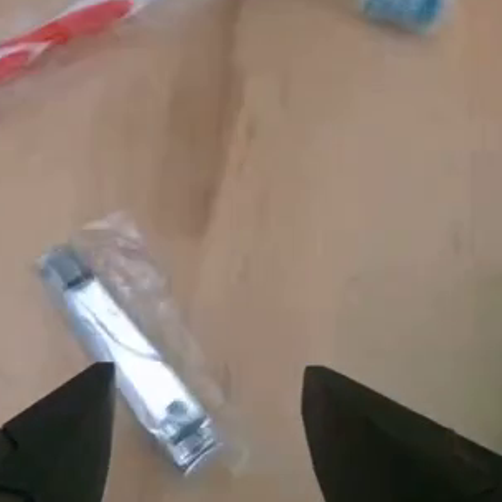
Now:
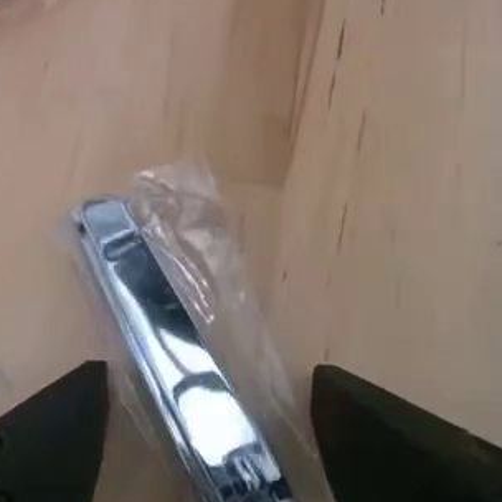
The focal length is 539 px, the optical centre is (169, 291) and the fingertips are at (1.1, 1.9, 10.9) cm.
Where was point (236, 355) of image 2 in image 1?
[169, 349]
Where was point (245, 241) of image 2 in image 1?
[171, 274]
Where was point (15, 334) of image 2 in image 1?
[11, 345]
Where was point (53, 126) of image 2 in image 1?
[38, 192]
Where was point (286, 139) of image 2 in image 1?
[205, 203]
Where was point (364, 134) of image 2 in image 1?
[259, 202]
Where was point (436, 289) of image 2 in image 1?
[302, 312]
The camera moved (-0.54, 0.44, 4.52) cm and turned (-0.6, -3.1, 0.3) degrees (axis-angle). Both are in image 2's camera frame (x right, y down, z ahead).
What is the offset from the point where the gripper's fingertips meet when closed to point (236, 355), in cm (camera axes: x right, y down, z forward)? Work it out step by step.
Same point in image 1: (169, 349)
Lens distortion: small
Without the rotation = (169, 349) rotated by (0.6, 3.1, -0.3) degrees = (198, 343)
Shift in x = 198 − 236 = -38 px
Pixels from centre = 198 − 169 = 29 px
Depth = (focal length × move right − pixels from centre × move ahead) ÷ shift = (539 × (-0.54) − 29 × 4.52) ÷ (-38) = (-291.06 − 131.08) ÷ (-38) = -422.14 ÷ (-38) = 11.1 cm
Right of the camera = (x − centre x) × depth ÷ focal length = (236 − 169) × 11.1 ÷ 539 = 1.4 cm
Down from the camera = (y − centre y) × depth ÷ focal length = (355 − 291) × 11.1 ÷ 539 = 1.3 cm
Offset = (right, down, depth) − fingertips = (1.4, 1.3, 11.1) − (1.1, 1.9, 10.9) = (0.3, -0.6, 0.2) cm
Would closing now pinch that exact spot? yes
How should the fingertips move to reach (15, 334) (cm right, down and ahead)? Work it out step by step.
Same point in image 1: (11, 345)
Lens distortion: small
Without the rotation = (11, 345) rotated by (0.6, 3.1, -0.3) degrees = (43, 339)
Shift in x = 43 − 15 = 28 px
Pixels from centre = 43 − 169 = -126 px
Depth = (focal length × move right − pixels from centre × move ahead) ÷ shift = (539 × (-0.54) − (-126) × 4.52) ÷ 28 = (-291.06 − (-569.52)) ÷ 28 = 278.46 ÷ 28 = 9.9 cm
Right of the camera = (x − centre x) × depth ÷ focal length = (15 − 169) × 9.9 ÷ 539 = -2.8 cm
Down from the camera = (y − centre y) × depth ÷ focal length = (334 − 291) × 9.9 ÷ 539 = 0.8 cm
Offset = (right, down, depth) − fingertips = (-2.8, 0.8, 9.9) − (1.1, 1.9, 10.9) = (-3.9, -1.1, -1.0) cm
Would closing now pinch that exact spot? maybe
